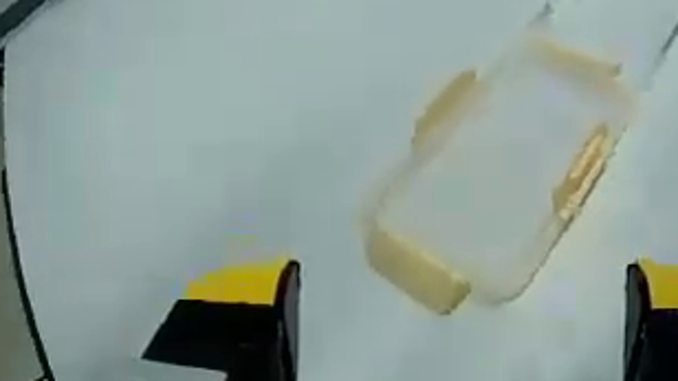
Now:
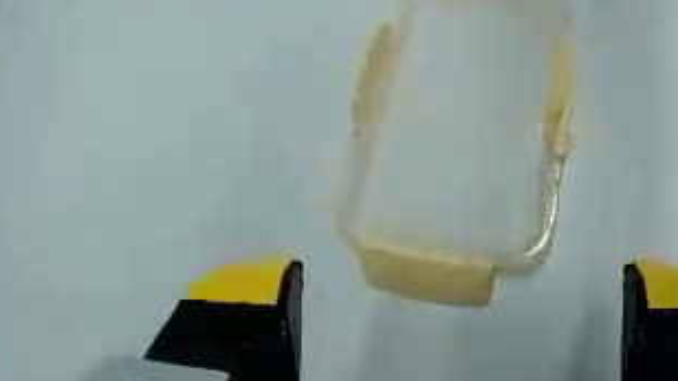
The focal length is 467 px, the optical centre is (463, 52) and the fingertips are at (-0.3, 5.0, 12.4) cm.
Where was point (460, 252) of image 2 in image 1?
[447, 260]
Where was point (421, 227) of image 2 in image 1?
[426, 236]
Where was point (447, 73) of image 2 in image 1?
[506, 127]
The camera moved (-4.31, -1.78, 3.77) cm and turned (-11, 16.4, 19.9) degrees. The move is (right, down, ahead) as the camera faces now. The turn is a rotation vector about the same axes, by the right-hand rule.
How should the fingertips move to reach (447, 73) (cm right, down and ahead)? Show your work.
In image 1: (506, 127)
Lens distortion: small
With the camera's turn undone = (506, 127) rotated by (11, -16.4, -19.9) degrees = (381, 42)
Shift in x = 381 - 447 = -66 px
Pixels from centre = 381 - 463 = -82 px
Depth = (focal length · move right - pixels from centre · move ahead) / shift = (467 · (-4.31) - (-82) · 3.77) / (-66) = (-2012.77 - (-309.14)) / (-66) = -1703.63 / (-66) = 25.8 cm
Right of the camera = (x - centre x) · depth / focal length = (447 - 463) · 25.8 / 467 = -0.9 cm
Down from the camera = (y - centre y) · depth / focal length = (73 - 52) · 25.8 / 467 = 1.2 cm
From the fingertips = (right, down, depth) - fingertips = (-0.9, 1.2, 25.8) - (-0.3, 5.0, 12.4) = (-0.6, -3.8, 13.4) cm
Would closing now pinch that exact spot? no
